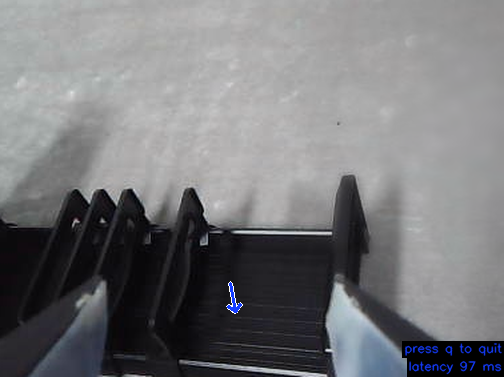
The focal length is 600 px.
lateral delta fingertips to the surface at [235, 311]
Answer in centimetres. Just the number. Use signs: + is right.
+1.2
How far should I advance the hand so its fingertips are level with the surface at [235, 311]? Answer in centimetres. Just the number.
24.3
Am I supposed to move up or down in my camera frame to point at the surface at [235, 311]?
down
